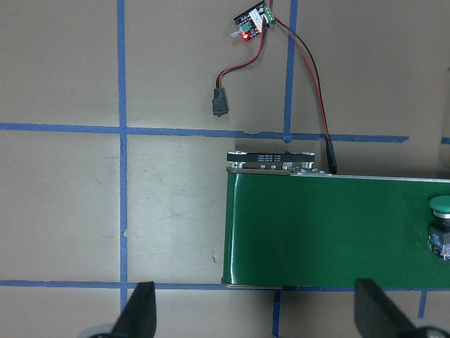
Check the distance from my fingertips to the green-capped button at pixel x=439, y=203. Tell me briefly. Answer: Something like 36.7 cm.
